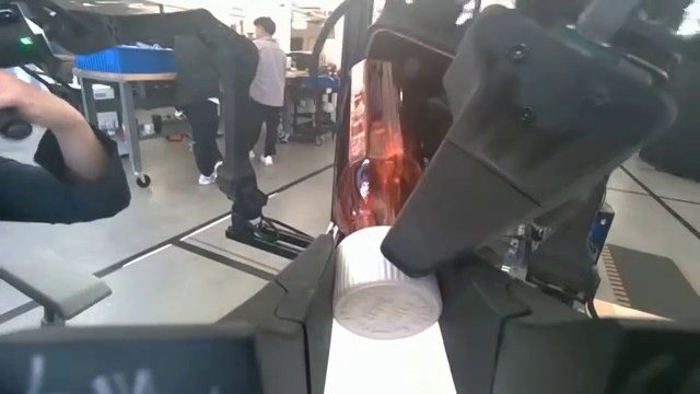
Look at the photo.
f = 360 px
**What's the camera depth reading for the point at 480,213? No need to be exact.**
Around 8 centimeters

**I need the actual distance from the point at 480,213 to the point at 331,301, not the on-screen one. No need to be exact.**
Around 4 centimeters

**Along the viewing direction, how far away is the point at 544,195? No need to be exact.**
Around 7 centimeters

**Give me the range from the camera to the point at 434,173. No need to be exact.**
Around 8 centimeters

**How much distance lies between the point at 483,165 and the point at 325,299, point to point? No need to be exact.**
Around 5 centimeters

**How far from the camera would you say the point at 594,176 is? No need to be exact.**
Around 7 centimeters

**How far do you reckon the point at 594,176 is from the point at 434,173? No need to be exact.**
Around 3 centimeters

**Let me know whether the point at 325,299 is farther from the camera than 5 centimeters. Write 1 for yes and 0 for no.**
1

